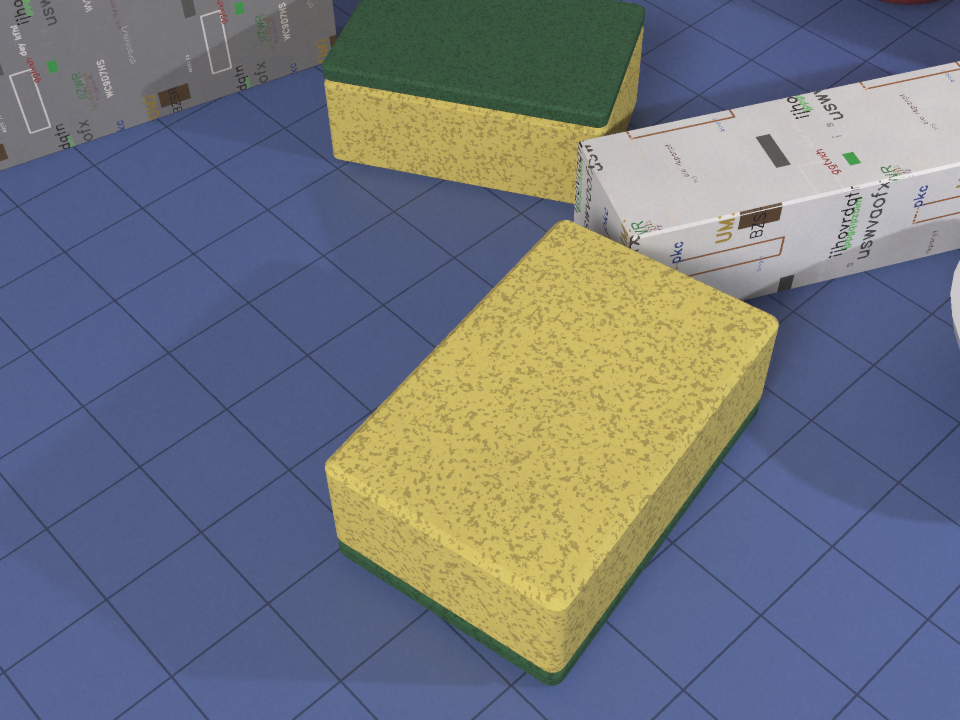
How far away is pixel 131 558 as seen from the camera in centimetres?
33.7

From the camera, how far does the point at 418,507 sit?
299mm

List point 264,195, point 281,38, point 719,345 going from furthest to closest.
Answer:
point 281,38
point 264,195
point 719,345

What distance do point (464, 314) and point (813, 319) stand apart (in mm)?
106

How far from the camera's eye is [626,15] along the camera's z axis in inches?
16.61

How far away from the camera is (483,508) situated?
298mm

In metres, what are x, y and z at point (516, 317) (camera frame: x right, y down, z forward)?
(0.010, -0.011, 0.337)

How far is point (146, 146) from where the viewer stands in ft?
1.457

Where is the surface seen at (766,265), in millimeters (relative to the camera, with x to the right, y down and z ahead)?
(85, -28, 383)

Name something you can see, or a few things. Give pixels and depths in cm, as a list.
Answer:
- sponge (551, 445): 31.0 cm

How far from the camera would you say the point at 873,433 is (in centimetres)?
36.0

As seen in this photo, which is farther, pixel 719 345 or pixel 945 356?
pixel 945 356

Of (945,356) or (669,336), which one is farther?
(945,356)

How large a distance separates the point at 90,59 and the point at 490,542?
23.3 cm

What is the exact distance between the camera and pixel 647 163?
1.235ft

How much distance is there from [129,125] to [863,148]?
0.247 meters

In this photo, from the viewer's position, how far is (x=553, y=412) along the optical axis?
0.316 meters

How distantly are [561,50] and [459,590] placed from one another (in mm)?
189
